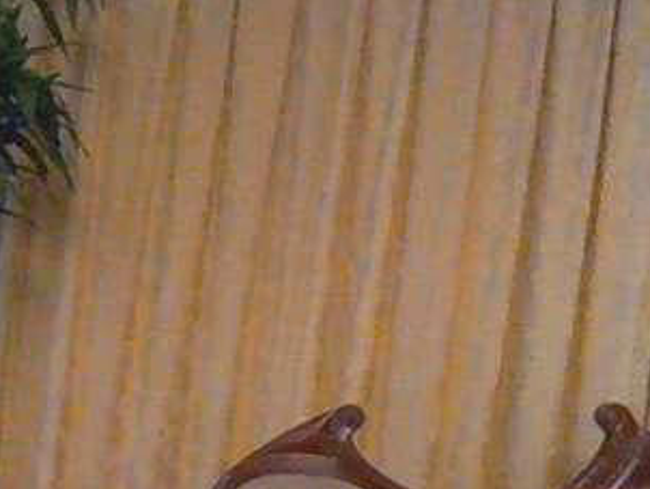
Q: What's the distance from my viewpoint to the spot at x=87, y=274?
[a] 7.9 feet [b] 15.7 feet
A: a
Q: What distance is the spot at x=326, y=166 from the camera at?
[a] 4.6 feet [b] 7.9 feet [c] 1.6 feet [d] 2.7 feet
A: b
Q: How far away from the viewer does the spot at x=354, y=210 sit?
[a] 23.4 feet [b] 13.6 feet [c] 7.9 feet
A: c
Q: If I'm looking through this camera, how far away is the spot at x=481, y=324?
[a] 16.6 feet [b] 7.8 feet [c] 5.3 feet [d] 11.4 feet
A: b
Q: Distance of the spot at x=87, y=253 relative to the spot at x=354, y=210?
[a] 3.6 feet [b] 1.8 feet [c] 2.5 feet
A: c
Q: Depth to the spot at x=160, y=425, please.
[a] 7.8 feet [b] 12.7 feet
A: a
Q: At what distance from the camera does the spot at x=87, y=253 appear?
[a] 12.8 feet [b] 7.9 feet [c] 3.1 feet [d] 4.9 feet
A: b
Q: Depth to the spot at x=623, y=18, please.
[a] 8.0 feet [b] 3.9 feet
A: a
